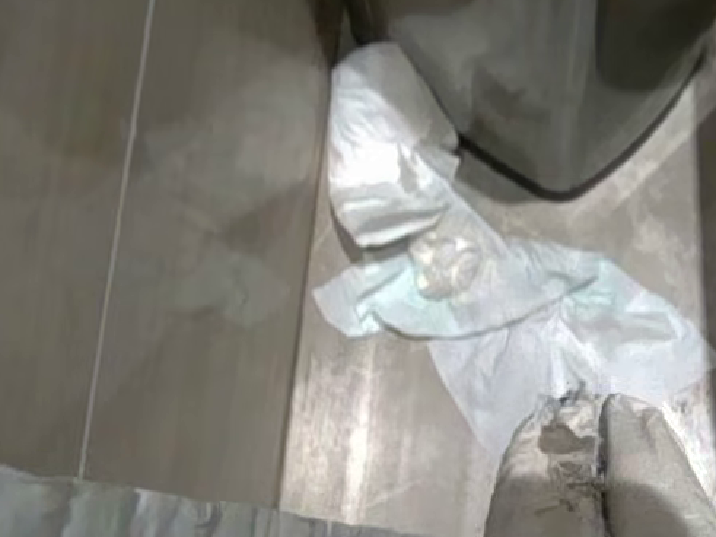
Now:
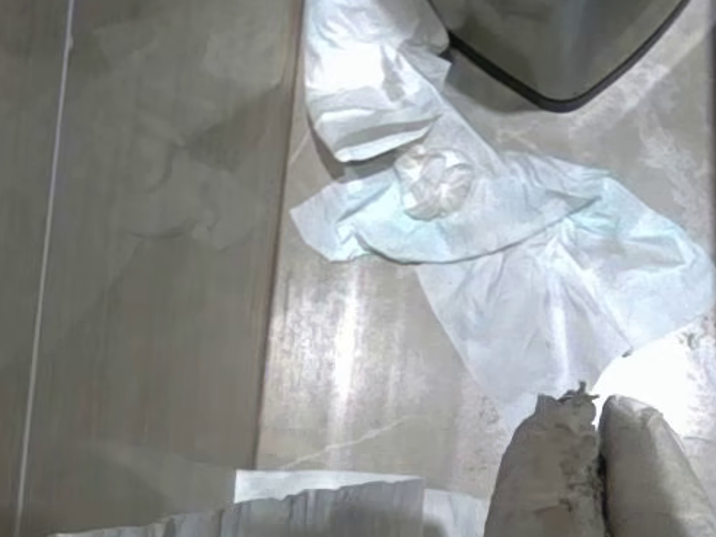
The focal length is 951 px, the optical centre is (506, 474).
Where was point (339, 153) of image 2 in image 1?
[359, 239]
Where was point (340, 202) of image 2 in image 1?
[358, 283]
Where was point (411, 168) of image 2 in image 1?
[424, 252]
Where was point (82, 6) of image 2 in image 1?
[143, 103]
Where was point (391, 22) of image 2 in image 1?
[407, 125]
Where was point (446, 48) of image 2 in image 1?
[456, 147]
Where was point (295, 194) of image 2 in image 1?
[317, 278]
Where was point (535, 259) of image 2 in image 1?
[538, 333]
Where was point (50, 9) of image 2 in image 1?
[117, 104]
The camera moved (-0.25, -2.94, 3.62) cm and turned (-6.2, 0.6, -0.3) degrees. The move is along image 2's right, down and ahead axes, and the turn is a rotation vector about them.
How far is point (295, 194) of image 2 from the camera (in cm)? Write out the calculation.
Match in image 1: (317, 278)
Lens distortion: small
Corrected for the turn = (317, 278) rotated by (6.2, -0.6, 0.3) degrees = (302, 166)
Parallax in y = 166 - 194 = -28 px
Pixels from centre = 166 - 474 = -308 px
Depth = (focal length · move down - pixels from centre · move ahead) / parallax = (951 · (-2.94) - (-308) · 3.62) / (-28) = (-2795.94 - (-1114.96)) / (-28) = -1680.98 / (-28) = 60.0 cm
